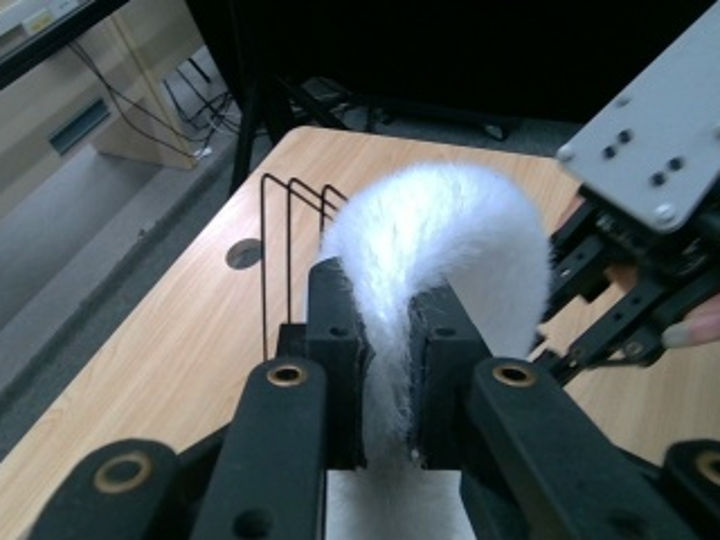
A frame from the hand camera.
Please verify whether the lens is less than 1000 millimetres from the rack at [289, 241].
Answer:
yes
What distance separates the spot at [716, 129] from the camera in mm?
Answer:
175
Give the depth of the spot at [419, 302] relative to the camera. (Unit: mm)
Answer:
92
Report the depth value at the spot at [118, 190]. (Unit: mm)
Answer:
1781
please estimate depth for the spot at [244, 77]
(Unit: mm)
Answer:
1452
